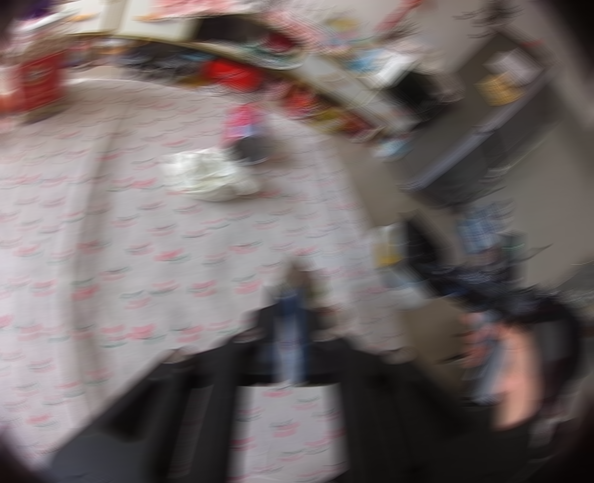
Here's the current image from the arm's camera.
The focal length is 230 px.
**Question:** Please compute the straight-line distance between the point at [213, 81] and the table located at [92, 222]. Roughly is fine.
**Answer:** 108cm.

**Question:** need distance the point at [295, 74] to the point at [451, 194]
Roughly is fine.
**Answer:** 168cm.

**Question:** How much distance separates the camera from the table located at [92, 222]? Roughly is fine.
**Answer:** 15cm.

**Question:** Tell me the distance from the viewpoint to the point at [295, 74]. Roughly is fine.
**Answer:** 95cm.

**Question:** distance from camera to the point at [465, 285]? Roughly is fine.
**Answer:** 21cm.

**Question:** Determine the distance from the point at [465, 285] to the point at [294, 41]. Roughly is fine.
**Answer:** 123cm.

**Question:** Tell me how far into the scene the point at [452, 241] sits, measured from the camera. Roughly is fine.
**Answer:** 173cm.

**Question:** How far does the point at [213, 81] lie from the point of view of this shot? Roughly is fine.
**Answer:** 92cm.

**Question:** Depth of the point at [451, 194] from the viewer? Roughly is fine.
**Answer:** 166cm.

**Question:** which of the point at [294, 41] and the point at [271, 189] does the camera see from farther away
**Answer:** The point at [294, 41].

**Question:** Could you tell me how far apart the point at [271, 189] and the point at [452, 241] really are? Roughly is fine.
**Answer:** 213cm.

